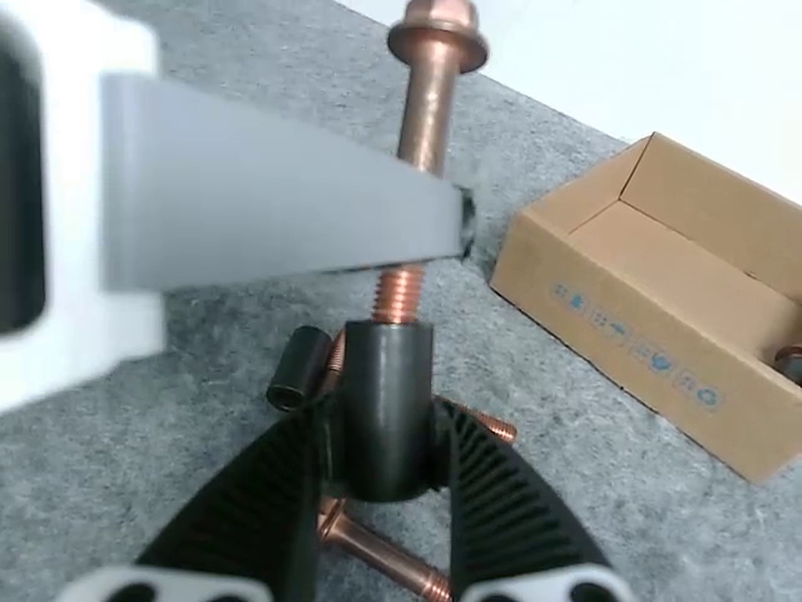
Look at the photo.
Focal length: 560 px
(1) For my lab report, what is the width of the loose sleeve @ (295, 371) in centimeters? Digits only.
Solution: 1.9
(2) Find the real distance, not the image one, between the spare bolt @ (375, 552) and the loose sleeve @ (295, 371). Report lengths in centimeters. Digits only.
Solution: 7.6
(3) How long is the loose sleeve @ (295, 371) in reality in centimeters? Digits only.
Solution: 3.8
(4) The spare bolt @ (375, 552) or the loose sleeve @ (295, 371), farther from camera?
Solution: loose sleeve
